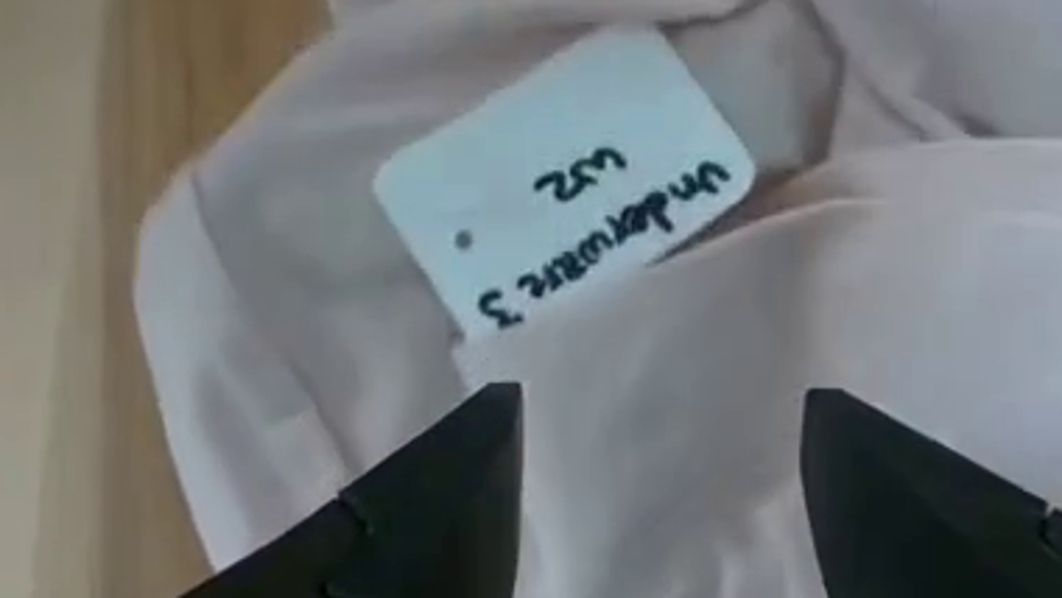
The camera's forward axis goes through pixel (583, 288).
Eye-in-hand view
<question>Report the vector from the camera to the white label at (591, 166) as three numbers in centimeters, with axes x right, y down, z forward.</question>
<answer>0.1, -1.8, 13.6</answer>
